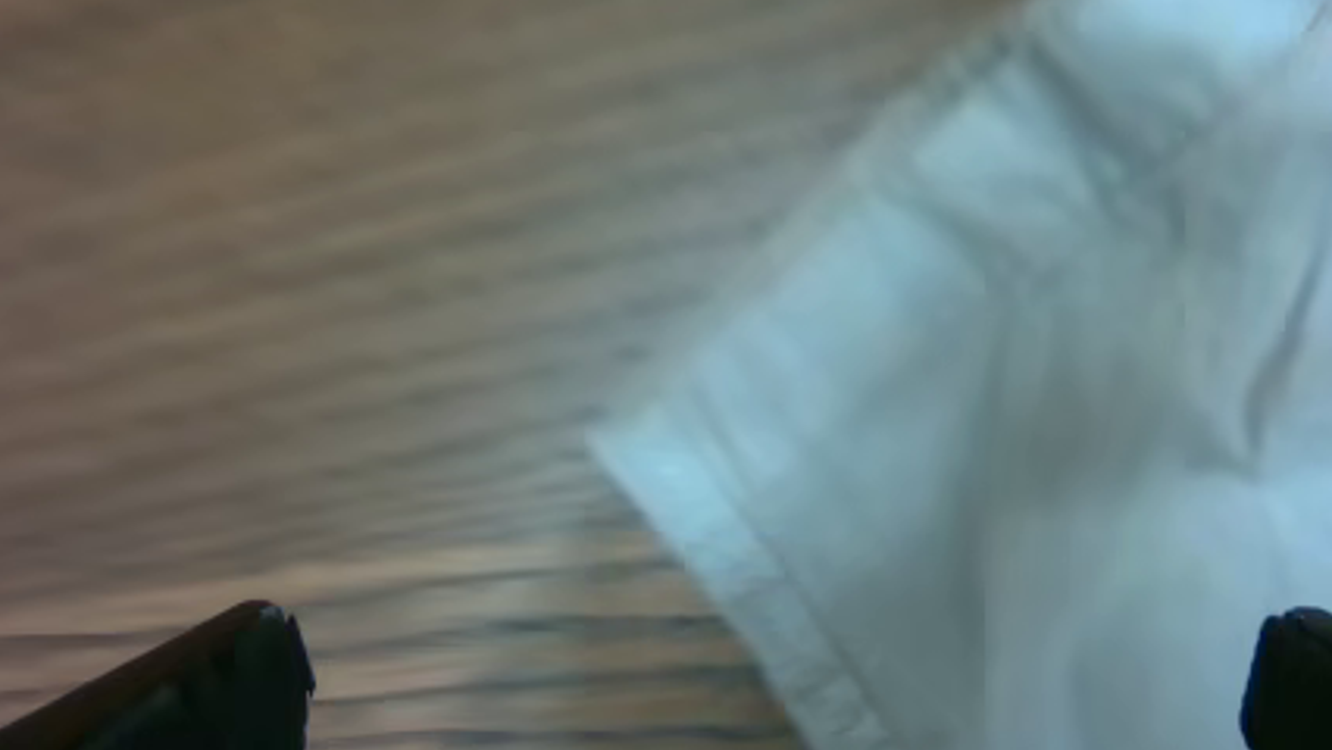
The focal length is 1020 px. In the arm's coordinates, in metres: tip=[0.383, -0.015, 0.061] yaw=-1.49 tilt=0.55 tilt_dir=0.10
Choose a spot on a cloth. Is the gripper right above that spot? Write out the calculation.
Cloth: at (1261, 320)
Where the gripper would land: (781, 552)
Gap right in the picture: about 0.081 m
Gap up in the picture: about 0.040 m
Picture right, in the arm's axes = (cos(yaw), sin(yaw)) = (cos(-1.49), sin(-1.49)) = (0.081, -0.997)
Picture up, in the arm's axes = (-sin(yaw), cos(yaw)) = (0.997, 0.081)
Move = gap right * picture right + gap up * picture up = 0.081 * (0.081, -0.997) + 0.040 * (0.997, 0.081) = (0.046, -0.078) m
New position = tip + move = (0.383, -0.015) + (0.046, -0.078) = (0.429, -0.093) m
Length of the move = sqrt(0.046^2 + (-0.078)^2) = 0.091 m
Lined up (within 0.02 m)? 0.091 >= 0.02, so no
